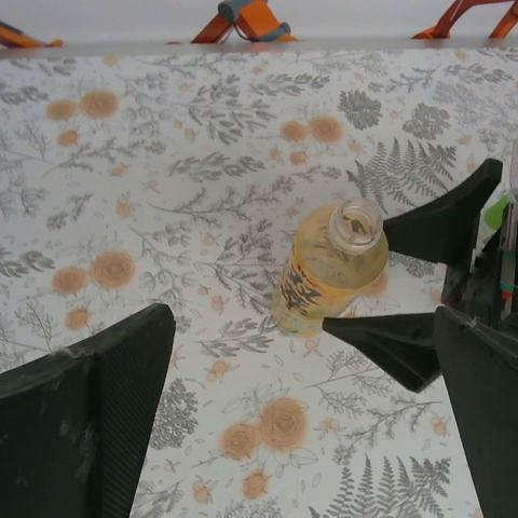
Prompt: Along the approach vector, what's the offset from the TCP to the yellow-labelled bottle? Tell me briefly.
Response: The approach-axis offset between the TCP and the yellow-labelled bottle is 8.6 cm.

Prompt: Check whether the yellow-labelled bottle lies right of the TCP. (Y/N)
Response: Y

